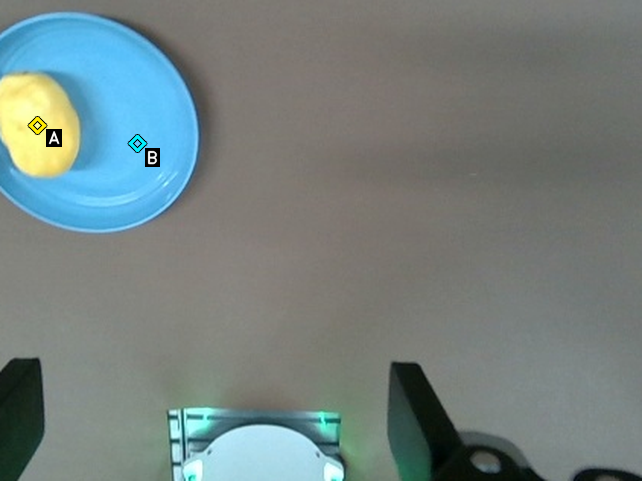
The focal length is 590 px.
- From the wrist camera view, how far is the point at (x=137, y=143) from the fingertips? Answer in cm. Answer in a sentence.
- The separation between the fingertips and the point at (x=137, y=143) measures 37.4 cm.
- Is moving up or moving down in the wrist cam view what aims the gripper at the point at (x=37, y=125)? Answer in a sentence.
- Aiming the end effector at the point at (x=37, y=125) requires, in the camera image, a move up.
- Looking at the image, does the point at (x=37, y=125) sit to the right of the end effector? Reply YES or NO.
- NO.
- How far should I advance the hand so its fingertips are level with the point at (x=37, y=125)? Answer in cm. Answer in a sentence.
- Counting only the direction the gripper points, the point at (x=37, y=125) is ahead of the jaw tips by 31.0 cm.
